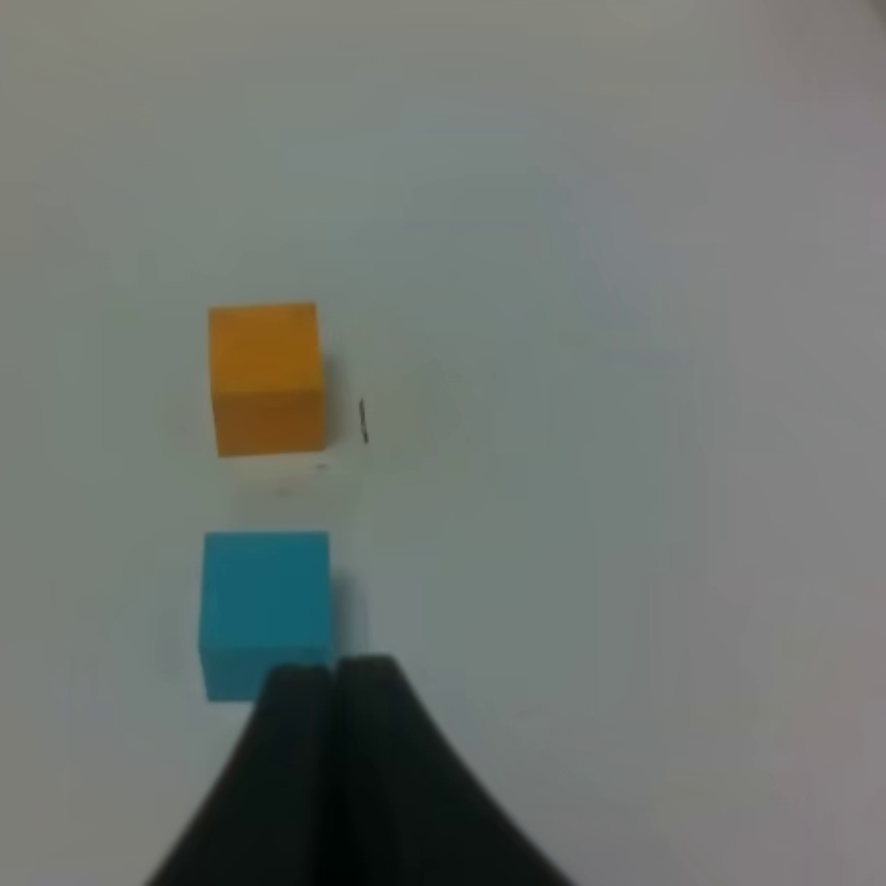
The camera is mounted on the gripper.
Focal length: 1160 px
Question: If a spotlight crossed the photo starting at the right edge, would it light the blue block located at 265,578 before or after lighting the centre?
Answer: after

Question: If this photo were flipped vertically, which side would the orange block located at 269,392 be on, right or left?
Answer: left

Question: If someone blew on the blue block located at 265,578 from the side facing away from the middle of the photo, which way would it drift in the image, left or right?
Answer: right

